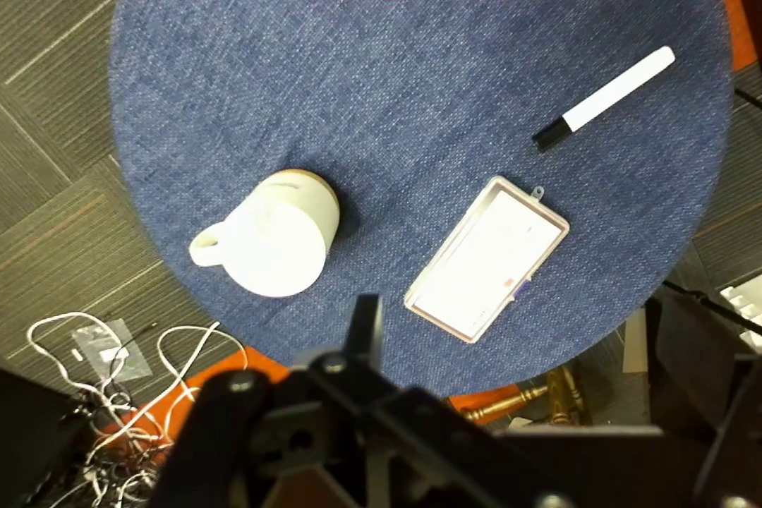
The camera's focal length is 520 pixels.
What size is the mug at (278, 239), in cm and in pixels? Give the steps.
Real span ≈ 12.2 cm
Edge pixels: (232, 278), (335, 193)
Apparent span = √((335 − 232)² + (278 − 193)²) = 134 px
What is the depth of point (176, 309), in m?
1.453
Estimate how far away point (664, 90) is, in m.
0.480
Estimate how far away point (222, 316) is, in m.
0.585
